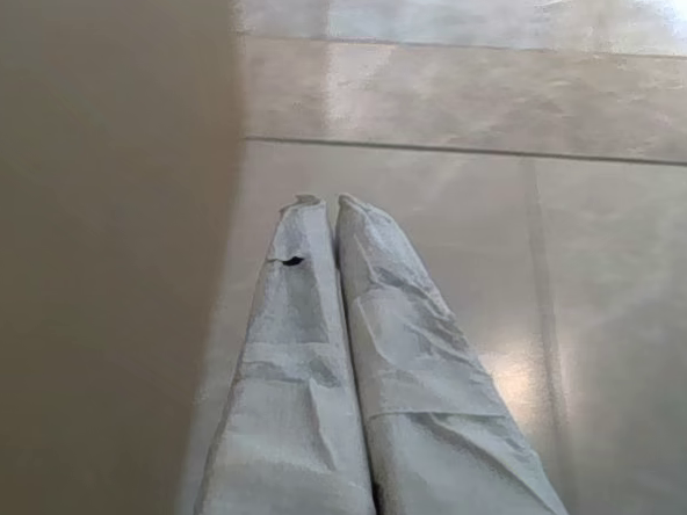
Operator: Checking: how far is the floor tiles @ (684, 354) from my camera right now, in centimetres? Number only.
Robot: 92.3
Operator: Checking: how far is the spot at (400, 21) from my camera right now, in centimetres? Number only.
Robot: 131.4
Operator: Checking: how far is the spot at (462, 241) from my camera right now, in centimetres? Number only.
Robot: 101.1
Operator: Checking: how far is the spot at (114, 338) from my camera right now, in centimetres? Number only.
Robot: 49.9
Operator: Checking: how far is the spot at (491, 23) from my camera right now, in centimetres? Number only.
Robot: 131.8
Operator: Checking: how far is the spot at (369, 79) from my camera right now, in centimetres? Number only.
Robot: 121.1
